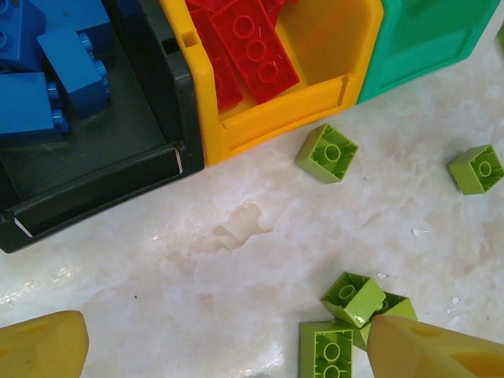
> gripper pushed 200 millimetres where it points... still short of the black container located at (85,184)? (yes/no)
No.
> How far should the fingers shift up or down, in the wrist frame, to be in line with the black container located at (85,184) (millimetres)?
Up: 5 millimetres.
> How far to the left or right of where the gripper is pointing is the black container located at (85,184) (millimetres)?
Left: 76 millimetres.
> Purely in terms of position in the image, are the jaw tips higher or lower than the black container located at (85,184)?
Lower.
